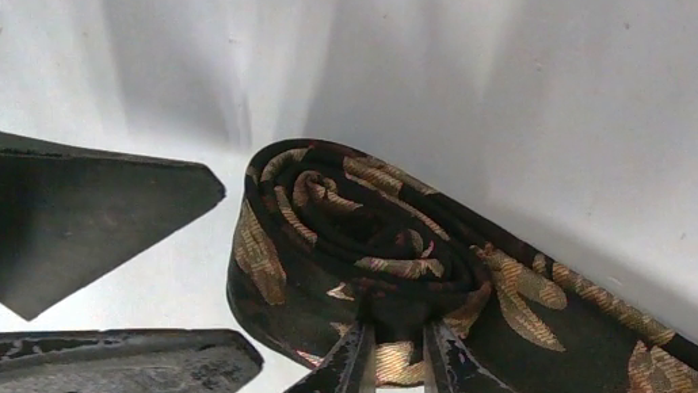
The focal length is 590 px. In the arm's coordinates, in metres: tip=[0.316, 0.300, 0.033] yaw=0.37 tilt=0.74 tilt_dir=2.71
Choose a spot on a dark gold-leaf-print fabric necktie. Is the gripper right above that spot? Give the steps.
Dark gold-leaf-print fabric necktie: at (358, 247)
Going straight down, the gripper lands at: (397, 332)
Gap right in the picture ≈ -0.008 m
Gap up in the picture ≈ 0.024 m
Picture right, in the arm's axes = (cos(yaw), sin(yaw)) = (cos(0.37), sin(0.37)) = (0.932, 0.362)
Picture up, in the arm's axes = (-sin(yaw), cos(yaw)) = (-0.362, 0.932)
Move = gap right * picture right + gap up * picture up = -0.008 * (0.932, 0.362) + 0.024 * (-0.362, 0.932) = (-0.016, 0.019) m
Goal = tip + move = (0.316, 0.300) + (-0.016, 0.019) = (0.300, 0.319) m
Distance to move = sqrt((-0.016)^2 + 0.019^2) = 0.025 m
Lined up (within 0.02 m)? 0.025 >= 0.02, so no
